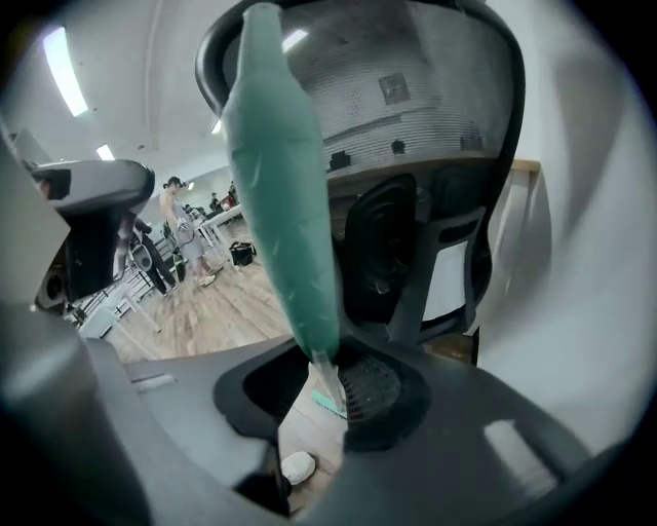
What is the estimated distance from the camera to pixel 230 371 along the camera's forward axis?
5.4cm

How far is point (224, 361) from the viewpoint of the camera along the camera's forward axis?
0.060 metres

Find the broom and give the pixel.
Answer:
[281, 184]

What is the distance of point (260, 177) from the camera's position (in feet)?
0.152

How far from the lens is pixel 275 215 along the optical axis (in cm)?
5.2

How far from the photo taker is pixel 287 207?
51mm

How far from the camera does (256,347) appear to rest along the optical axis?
0.251 feet

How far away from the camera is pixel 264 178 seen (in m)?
0.047
